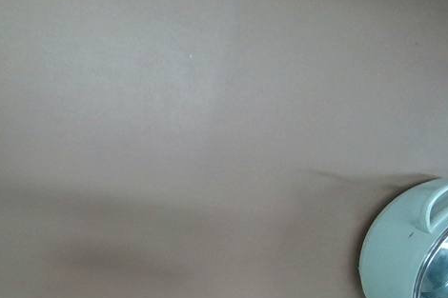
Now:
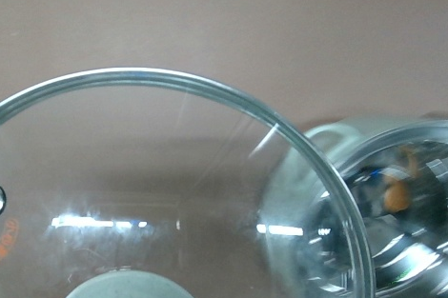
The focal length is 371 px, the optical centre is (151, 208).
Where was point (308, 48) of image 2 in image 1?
[422, 116]
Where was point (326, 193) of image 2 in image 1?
moved
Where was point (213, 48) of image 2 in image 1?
[350, 101]
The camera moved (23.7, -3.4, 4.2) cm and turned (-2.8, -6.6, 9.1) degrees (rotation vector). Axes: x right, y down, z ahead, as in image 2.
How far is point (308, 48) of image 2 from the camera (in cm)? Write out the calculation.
Match in image 1: (422, 116)
Lens distortion: small
With the camera's turn undone = (422, 116) rotated by (2.8, 6.6, -9.1) degrees = (477, 36)
Parallax in x = 477 - 308 = 169 px
Pixels from centre = 477 - 151 = 326 px
Depth = (focal length * move right - pixels from centre * move ahead) / parallax = (371 * 23.7 - 326 * 4.2) / 169 = (8792.7 - 1369.2) / 169 = 7423.5 / 169 = 43.9 cm
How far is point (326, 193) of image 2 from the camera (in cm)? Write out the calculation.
Match in image 1: it moved, so can't triangulate
Estimated depth ~ 18.9 cm
